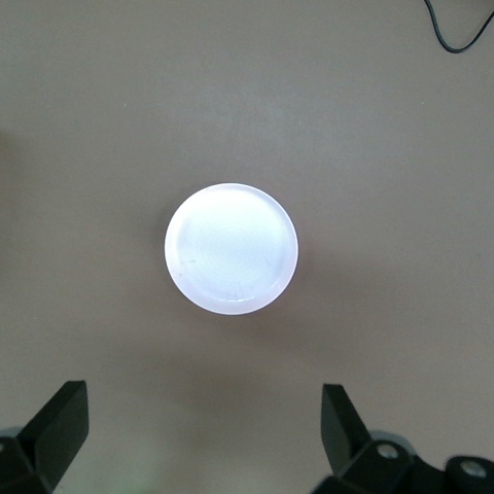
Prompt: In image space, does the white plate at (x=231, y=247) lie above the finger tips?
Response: yes

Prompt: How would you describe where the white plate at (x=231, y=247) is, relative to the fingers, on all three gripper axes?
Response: 0.9 cm right, 1.5 cm up, 40.2 cm forward

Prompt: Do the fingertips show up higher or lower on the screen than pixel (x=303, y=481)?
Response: higher

